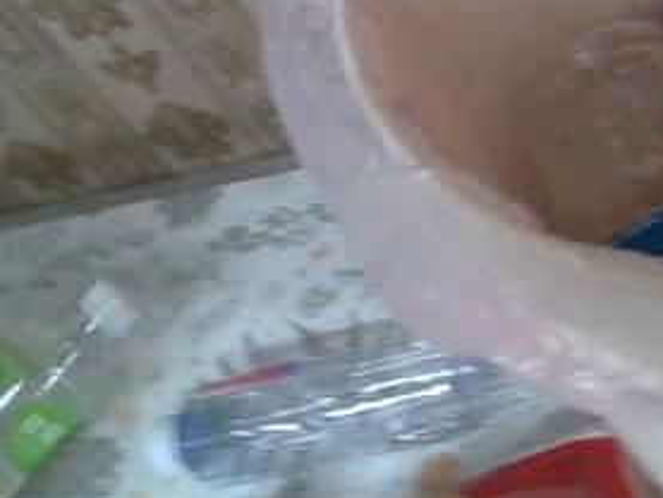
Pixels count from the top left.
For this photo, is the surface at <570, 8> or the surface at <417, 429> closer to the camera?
the surface at <570, 8>
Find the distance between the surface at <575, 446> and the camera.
39.7 centimeters
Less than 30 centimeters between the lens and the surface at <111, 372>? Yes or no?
no
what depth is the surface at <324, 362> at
52.4 centimeters
